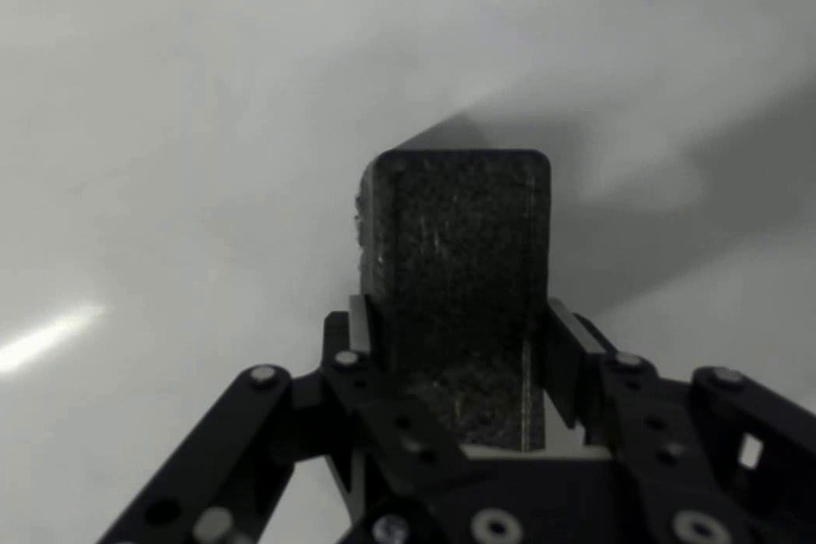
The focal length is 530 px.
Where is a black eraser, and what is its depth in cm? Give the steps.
Position in the image: (461, 231)
Edge pixels: (366, 297), (546, 300)
Apparent size = √((546 − 366)² + (300 − 297)²) = 180 px
True size ≈ 5.0 cm
Depth = focal length × true size ÷ apparent size = 530 × 5.0 ÷ 180 = 14.7 cm
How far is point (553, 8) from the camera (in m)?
0.17
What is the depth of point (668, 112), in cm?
18.0
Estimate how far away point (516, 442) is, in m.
0.15
